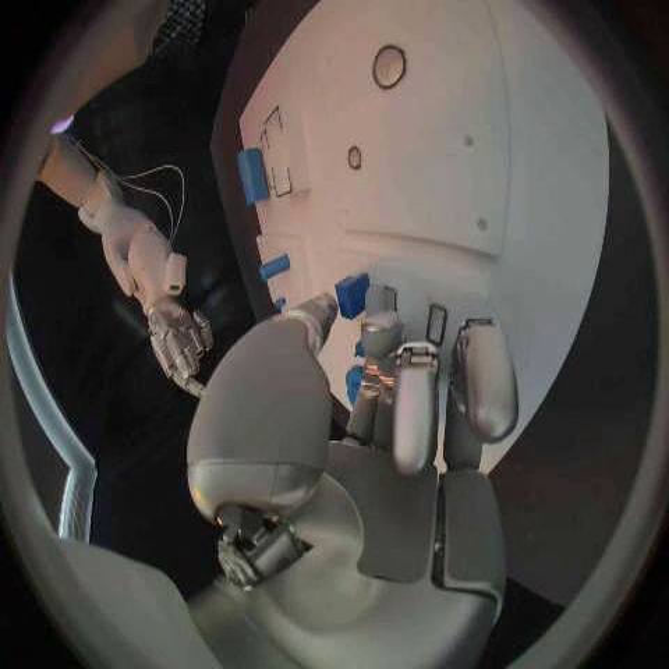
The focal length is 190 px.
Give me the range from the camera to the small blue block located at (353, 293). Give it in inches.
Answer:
Looks like 5.1 in.
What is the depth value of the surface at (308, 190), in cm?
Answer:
15.2 cm from the camera.
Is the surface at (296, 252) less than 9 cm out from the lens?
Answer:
No
